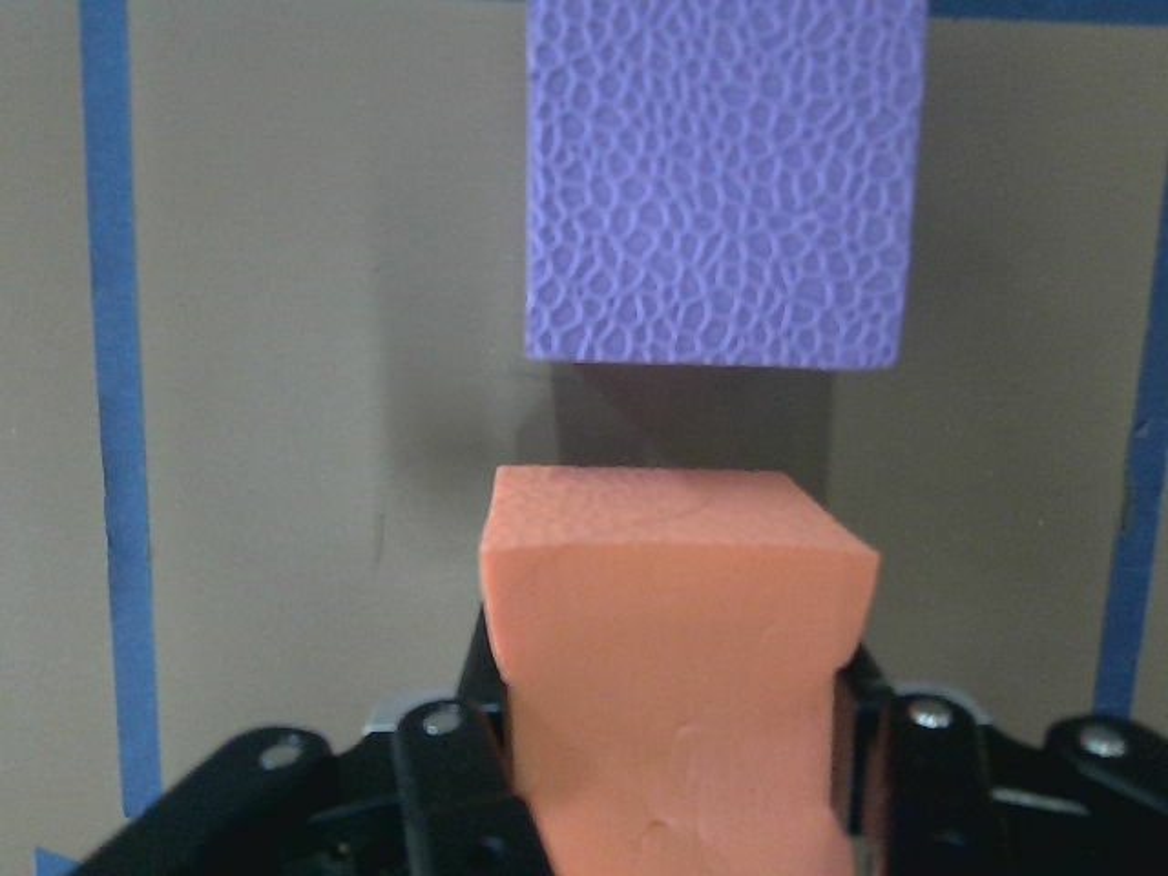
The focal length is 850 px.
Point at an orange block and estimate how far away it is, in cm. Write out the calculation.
Position in the image: (676, 612)
Endpoints: (502, 671), (833, 671)
Apparent size = 833 − 502 = 331 px
True size ≈ 5.1 cm
Depth = focal length × true size ÷ apparent size = 850 × 5.1 ÷ 331 = 13.1 cm
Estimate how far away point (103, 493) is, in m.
0.20
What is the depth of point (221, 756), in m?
0.10
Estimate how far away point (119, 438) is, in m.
0.20
